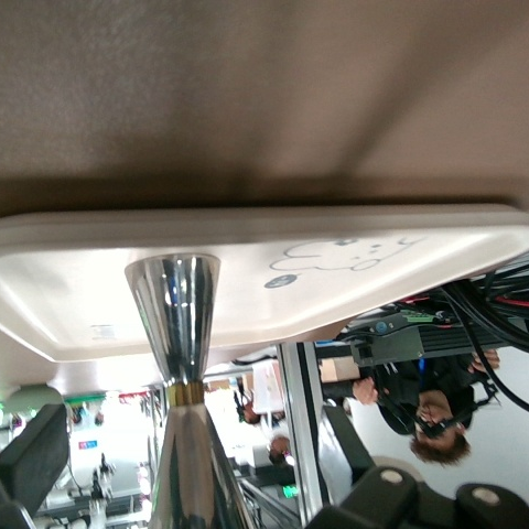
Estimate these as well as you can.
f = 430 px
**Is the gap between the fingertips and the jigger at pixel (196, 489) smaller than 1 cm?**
No.

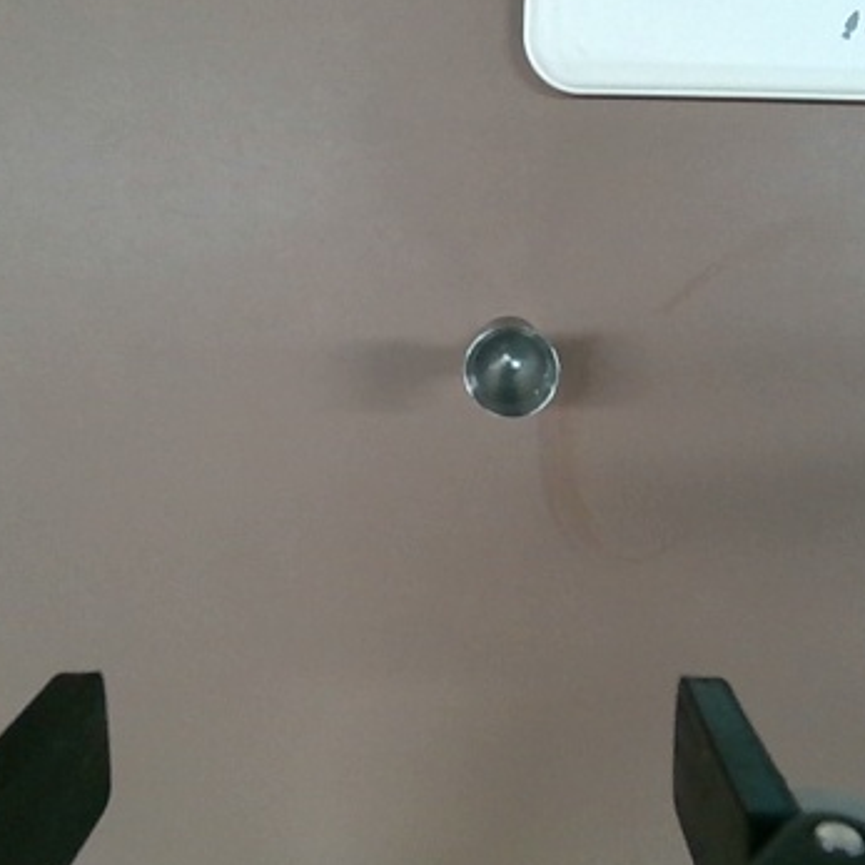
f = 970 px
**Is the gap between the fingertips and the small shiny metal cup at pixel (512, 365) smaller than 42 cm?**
Yes.

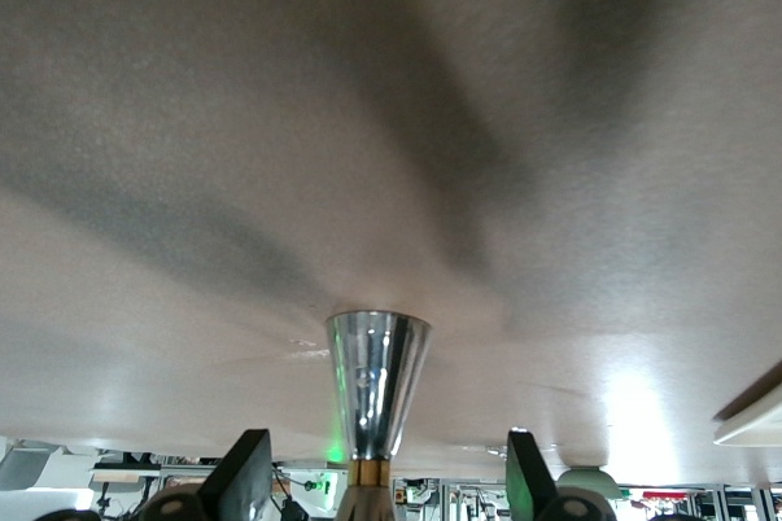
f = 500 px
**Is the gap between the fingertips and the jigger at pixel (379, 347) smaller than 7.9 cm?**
Yes.

